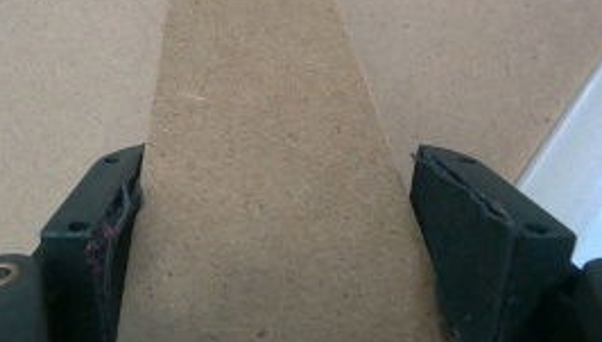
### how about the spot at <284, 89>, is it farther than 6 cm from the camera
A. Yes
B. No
A

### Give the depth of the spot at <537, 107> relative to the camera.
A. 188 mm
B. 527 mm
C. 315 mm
A

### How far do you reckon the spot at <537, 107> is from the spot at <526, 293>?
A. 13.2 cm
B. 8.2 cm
A

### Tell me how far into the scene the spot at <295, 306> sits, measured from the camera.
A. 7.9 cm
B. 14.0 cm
A

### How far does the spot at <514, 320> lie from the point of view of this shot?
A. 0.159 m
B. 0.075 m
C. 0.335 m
B

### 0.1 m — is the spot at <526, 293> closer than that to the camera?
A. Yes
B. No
A

